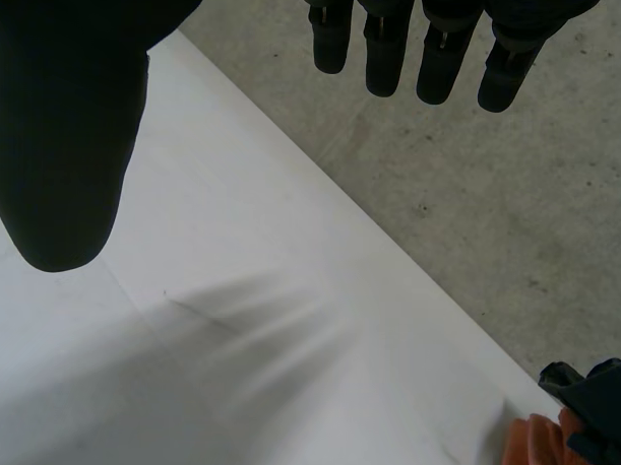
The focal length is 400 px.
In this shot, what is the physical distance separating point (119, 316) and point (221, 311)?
6.7 cm

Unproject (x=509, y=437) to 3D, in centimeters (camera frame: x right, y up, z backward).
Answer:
(17.9, -18.4, -35.5)

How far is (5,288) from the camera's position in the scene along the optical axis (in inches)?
6.84

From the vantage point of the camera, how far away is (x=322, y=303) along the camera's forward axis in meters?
0.350

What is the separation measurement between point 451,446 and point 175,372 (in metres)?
0.229

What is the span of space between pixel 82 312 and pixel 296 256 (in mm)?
216

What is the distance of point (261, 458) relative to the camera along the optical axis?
19.3 centimetres

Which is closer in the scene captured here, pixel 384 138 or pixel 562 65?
pixel 562 65

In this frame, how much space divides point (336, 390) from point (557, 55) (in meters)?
0.590

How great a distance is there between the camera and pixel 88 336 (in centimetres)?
18.3

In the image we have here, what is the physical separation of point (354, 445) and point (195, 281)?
14.1cm

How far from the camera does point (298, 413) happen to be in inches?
9.06

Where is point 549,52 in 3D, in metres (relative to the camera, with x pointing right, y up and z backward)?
(0.351, 0.265, -0.583)

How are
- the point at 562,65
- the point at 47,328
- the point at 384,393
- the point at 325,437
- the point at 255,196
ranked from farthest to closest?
1. the point at 562,65
2. the point at 255,196
3. the point at 384,393
4. the point at 325,437
5. the point at 47,328

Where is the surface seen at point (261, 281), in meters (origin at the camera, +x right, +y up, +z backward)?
(-0.038, -0.038, -0.311)

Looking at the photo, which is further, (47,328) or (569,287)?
(569,287)

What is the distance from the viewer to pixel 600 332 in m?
0.574

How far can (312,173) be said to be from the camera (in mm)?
683

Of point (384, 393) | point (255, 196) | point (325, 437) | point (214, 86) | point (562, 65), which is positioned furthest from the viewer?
point (214, 86)

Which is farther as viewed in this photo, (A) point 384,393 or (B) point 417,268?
(B) point 417,268

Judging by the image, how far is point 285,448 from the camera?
0.206 m

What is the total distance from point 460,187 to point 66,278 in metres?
0.588

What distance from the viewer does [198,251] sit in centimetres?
28.7
